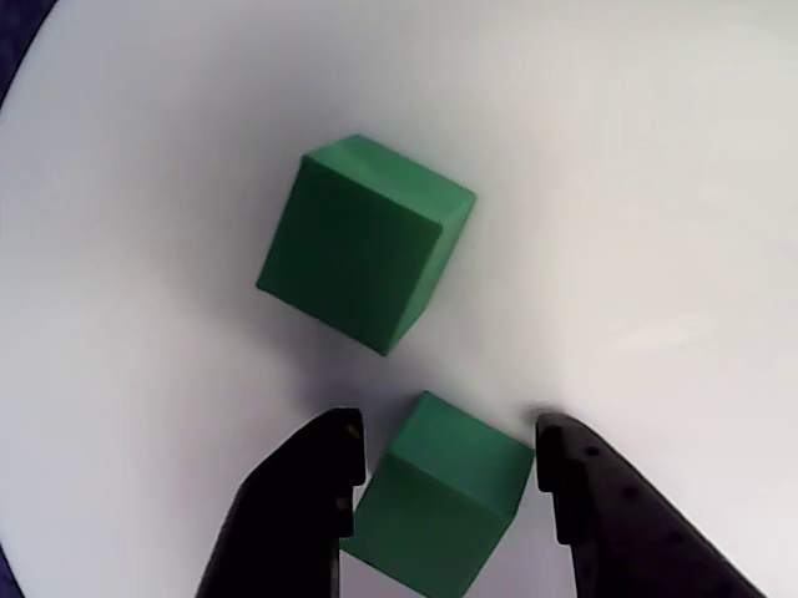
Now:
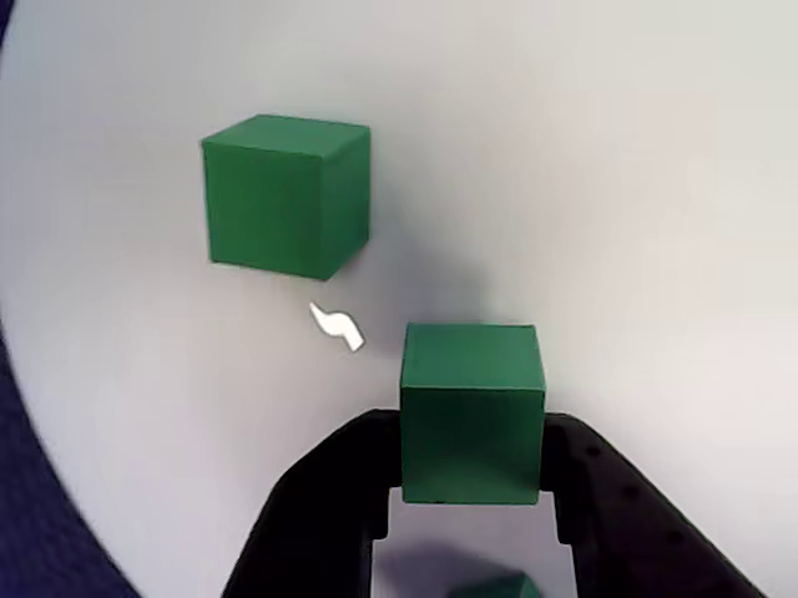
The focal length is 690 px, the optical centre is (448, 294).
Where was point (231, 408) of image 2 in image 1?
[197, 424]
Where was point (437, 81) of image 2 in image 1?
[568, 170]
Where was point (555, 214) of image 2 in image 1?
[632, 350]
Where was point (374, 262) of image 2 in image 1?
[422, 335]
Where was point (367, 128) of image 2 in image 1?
[474, 195]
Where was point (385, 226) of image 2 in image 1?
[450, 303]
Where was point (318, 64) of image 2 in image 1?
[443, 99]
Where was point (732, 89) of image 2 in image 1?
out of view
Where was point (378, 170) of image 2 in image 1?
[466, 241]
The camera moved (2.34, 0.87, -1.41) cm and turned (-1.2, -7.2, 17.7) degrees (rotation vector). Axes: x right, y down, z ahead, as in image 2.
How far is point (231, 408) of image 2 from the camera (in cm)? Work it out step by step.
In image 1: (197, 424)
Lens distortion: too large to triangulate
Estimated depth: about 13.8 cm
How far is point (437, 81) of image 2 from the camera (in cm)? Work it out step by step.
In image 1: (568, 170)
Lens distortion: too large to triangulate
Estimated depth: about 10.4 cm
